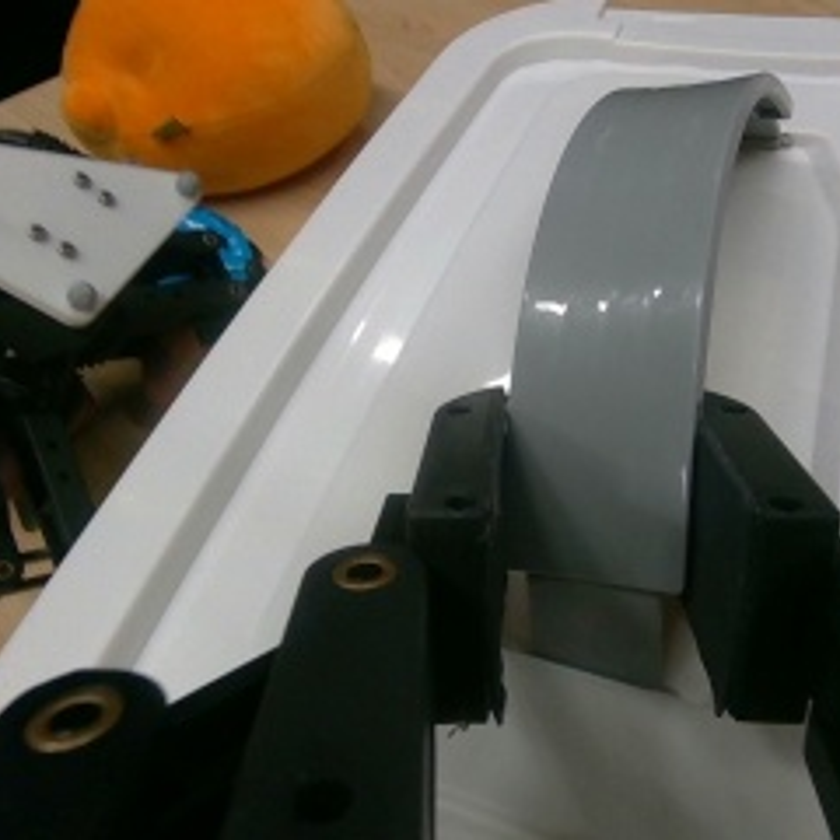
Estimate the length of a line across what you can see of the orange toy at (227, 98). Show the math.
Physical size ≈ 13.9 cm
Edges: (64, 98), (369, 98)
Size in pixels = 369 - 64 = 305 px
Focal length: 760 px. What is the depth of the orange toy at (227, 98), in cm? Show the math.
Depth = focal length * physical size / size in pixels = 760 * 13.9 / 305 = 34.6 cm
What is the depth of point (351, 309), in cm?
16.0
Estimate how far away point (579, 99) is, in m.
0.200
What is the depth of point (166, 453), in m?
0.129
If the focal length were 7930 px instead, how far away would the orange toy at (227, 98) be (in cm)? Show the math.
Depth = focal length * physical size / size in pixels = 7930 * 13.9 / 305 = 361.4 cm
